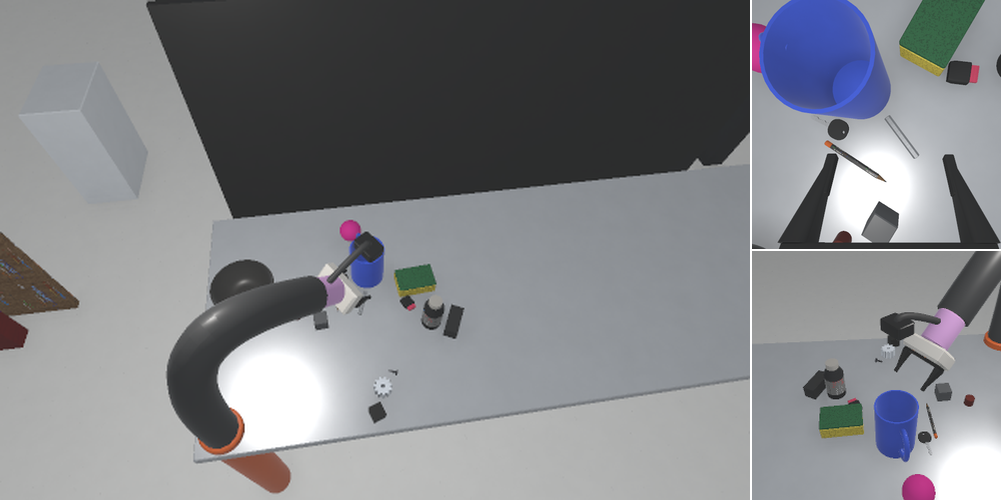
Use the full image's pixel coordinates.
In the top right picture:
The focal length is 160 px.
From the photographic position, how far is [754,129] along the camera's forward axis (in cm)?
25.3

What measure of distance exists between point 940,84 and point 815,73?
0.151 m

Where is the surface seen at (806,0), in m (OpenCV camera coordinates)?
(-0.047, -0.086, 0.117)

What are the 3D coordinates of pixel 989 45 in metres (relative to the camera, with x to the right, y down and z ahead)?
(0.145, -0.100, 0.193)

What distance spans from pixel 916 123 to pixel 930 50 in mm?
88

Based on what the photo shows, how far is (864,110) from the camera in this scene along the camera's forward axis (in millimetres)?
158

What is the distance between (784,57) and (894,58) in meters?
0.129

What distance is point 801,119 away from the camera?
24.0cm

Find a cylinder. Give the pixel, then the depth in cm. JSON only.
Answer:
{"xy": [843, 237], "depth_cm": 21.5}

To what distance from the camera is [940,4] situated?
17.0 centimetres

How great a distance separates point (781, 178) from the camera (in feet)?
0.804

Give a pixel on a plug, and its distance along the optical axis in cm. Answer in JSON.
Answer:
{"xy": [962, 72], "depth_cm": 18.7}

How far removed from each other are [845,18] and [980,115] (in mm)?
184

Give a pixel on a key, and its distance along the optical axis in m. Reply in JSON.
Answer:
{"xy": [834, 127], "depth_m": 0.228}

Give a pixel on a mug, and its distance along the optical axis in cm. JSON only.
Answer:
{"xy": [824, 60], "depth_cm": 18.8}

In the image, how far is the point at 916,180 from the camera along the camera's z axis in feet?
0.688

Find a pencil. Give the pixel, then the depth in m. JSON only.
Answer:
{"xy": [853, 161], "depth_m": 0.218}

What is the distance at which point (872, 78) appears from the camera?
0.114 metres

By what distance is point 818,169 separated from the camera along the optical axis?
0.235 meters

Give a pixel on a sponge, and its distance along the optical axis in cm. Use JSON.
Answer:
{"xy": [937, 32], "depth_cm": 17.1}
